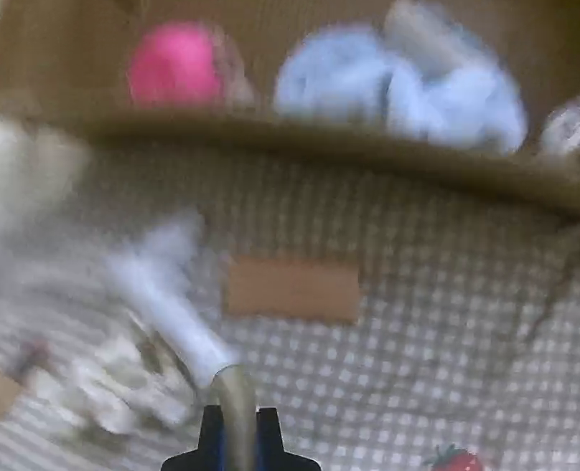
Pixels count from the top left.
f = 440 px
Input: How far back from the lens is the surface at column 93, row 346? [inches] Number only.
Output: 7.2
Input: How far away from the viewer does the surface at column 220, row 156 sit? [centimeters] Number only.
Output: 19.7
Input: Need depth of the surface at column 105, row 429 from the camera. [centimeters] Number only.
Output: 15.9
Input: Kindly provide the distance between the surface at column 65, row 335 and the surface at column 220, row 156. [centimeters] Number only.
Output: 11.1
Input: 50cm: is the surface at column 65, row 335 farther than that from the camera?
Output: No
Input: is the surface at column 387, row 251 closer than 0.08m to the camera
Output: No
